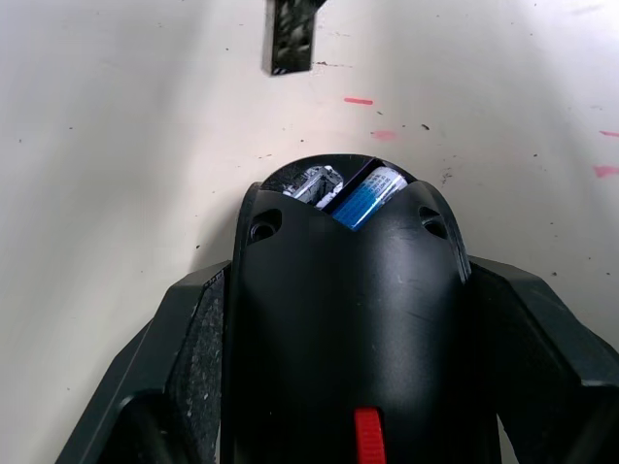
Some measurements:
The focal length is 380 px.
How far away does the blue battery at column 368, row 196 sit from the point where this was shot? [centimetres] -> About 9.8 cm.
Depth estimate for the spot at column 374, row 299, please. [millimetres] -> About 81 mm.
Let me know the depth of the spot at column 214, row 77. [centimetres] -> About 14.6 cm.
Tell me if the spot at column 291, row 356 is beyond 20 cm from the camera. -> No.
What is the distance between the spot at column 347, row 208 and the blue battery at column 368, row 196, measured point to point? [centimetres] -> About 0.7 cm.
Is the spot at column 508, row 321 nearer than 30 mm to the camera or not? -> No.
